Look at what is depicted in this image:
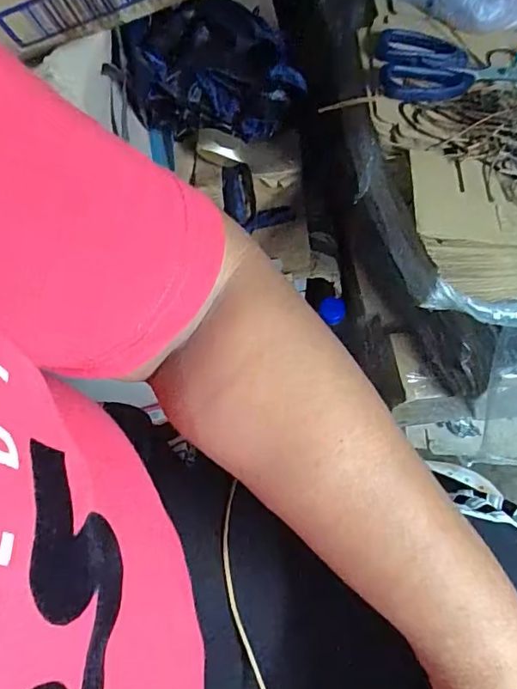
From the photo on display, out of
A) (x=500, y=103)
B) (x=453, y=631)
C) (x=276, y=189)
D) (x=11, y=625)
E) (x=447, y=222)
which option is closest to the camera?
(x=11, y=625)

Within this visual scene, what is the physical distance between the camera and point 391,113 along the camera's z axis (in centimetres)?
40.2

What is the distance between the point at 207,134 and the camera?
507mm

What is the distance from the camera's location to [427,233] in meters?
0.358

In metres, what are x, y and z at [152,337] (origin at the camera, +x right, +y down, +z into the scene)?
(-0.041, -0.003, 0.203)

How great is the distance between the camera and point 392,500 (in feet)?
0.674

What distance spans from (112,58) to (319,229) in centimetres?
29.8

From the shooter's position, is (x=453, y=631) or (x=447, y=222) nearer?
(x=453, y=631)

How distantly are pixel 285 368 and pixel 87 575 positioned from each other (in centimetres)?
9.9

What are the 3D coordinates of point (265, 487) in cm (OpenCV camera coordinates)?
(0.3, 6.2, 22.7)

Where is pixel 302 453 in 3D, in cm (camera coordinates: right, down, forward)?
(1.8, 4.3, 20.7)

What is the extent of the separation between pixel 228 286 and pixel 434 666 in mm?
172

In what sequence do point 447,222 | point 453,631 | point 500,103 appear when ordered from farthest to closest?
point 500,103 > point 447,222 > point 453,631

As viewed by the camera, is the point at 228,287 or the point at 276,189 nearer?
the point at 228,287

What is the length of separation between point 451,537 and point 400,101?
13.47 inches

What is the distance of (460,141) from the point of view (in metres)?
0.389

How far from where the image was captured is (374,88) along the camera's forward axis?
41.1 centimetres

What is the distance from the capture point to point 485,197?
0.371 metres

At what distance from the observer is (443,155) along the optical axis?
38.7 cm

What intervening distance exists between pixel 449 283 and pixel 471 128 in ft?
0.412

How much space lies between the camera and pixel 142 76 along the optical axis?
1.537ft

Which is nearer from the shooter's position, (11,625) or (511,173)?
(11,625)

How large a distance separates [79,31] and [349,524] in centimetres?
40.6
